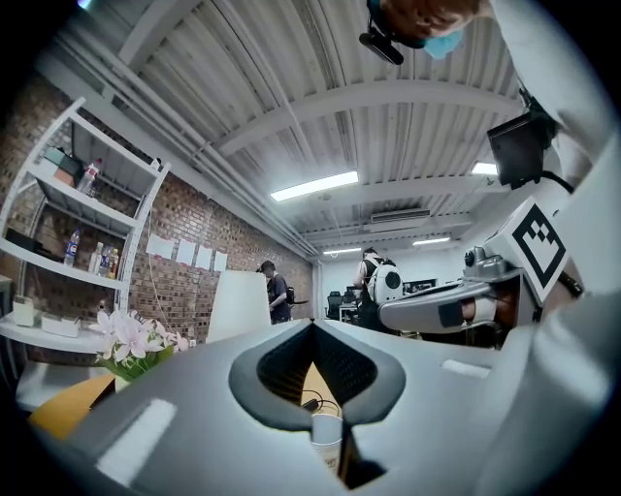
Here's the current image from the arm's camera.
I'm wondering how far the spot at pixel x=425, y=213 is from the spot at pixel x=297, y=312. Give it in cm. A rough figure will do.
424 centimeters
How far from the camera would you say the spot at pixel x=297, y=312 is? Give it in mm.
4160 millimeters
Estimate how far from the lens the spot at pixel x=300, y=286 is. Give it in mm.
4545 millimeters
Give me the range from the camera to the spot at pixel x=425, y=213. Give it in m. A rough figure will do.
2.66 meters
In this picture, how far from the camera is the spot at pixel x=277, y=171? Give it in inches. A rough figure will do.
87 inches
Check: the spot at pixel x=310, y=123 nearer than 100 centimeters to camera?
no
